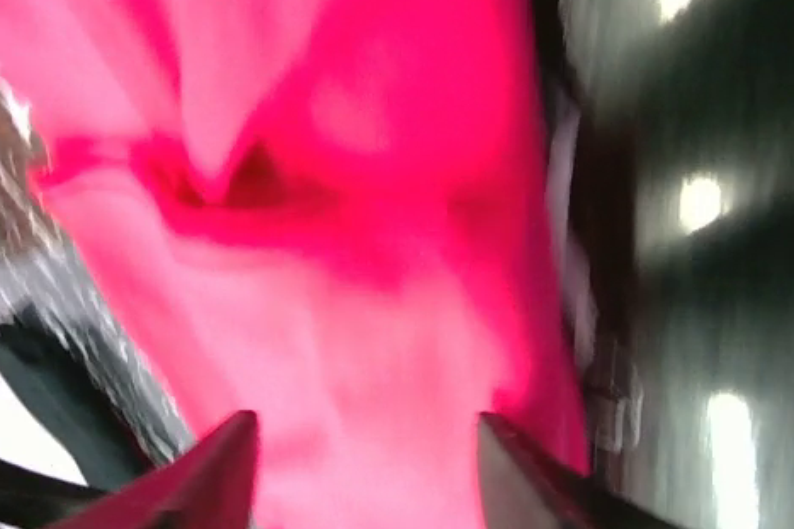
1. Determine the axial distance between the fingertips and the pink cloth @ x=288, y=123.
3.8 centimeters
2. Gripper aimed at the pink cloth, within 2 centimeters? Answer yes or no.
no
